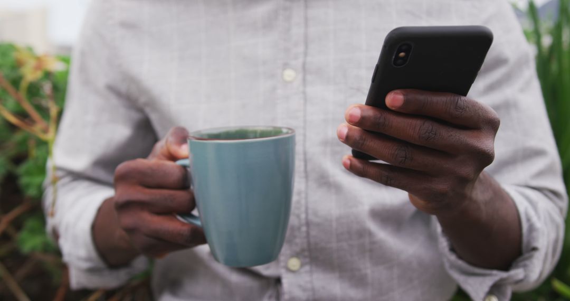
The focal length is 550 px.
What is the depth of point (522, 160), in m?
0.586
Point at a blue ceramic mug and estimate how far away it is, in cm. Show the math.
Position in the image: (241, 191)
Opposite edges: (239, 127), (245, 266)
Size in pixels = sqrt((245 - 239)^2 + (266 - 127)^2) = 139 px
True size ≈ 10.7 cm
Distance from the camera = focal length * true size / size in pixels = 550 * 10.7 / 139 = 42.3 cm
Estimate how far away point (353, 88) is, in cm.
58.3
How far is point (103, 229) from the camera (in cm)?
59.7
